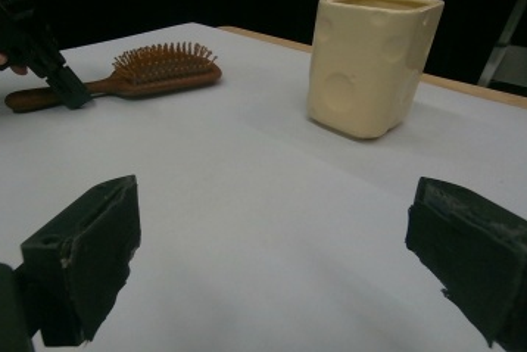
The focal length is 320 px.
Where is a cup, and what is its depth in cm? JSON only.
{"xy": [371, 65], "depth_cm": 24.7}
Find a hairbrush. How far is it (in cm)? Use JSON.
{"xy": [150, 71], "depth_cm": 36.5}
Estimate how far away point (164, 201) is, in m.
0.231
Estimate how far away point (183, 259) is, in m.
0.189
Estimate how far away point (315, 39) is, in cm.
27.2
